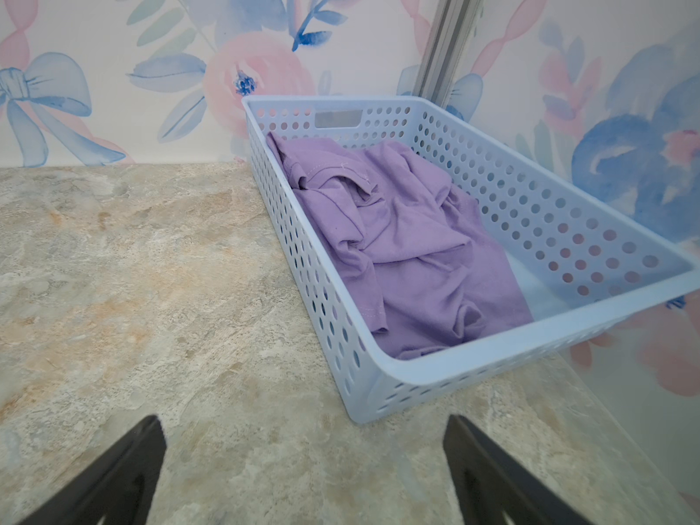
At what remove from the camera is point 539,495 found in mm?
67

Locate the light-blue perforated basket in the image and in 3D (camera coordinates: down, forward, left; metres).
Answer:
[316, 282], at (0.013, 0.197, 0.024)

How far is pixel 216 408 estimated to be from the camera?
17.2 cm

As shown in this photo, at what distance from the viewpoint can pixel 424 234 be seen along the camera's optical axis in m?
0.291

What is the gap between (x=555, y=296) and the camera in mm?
300

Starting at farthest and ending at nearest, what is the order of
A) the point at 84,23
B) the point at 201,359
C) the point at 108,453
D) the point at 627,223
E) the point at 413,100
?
the point at 413,100
the point at 84,23
the point at 627,223
the point at 201,359
the point at 108,453

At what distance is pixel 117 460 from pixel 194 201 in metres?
0.295

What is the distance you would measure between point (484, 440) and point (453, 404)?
0.138m

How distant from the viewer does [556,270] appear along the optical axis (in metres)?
0.301

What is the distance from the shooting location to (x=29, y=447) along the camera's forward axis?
0.136m

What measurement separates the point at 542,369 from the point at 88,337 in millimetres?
333

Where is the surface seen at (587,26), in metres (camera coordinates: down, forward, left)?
(-0.185, 0.278, -0.197)

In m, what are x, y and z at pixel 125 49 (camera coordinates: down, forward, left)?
(-0.226, 0.301, 0.254)

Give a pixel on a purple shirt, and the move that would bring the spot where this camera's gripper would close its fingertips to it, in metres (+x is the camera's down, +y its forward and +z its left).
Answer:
[407,246], offset (-0.064, 0.185, -0.062)

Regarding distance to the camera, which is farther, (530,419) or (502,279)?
(502,279)

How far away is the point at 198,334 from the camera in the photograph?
20.3 centimetres

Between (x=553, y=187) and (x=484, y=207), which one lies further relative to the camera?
(x=484, y=207)

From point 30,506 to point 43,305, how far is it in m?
0.132

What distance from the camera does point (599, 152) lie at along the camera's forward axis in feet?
0.915
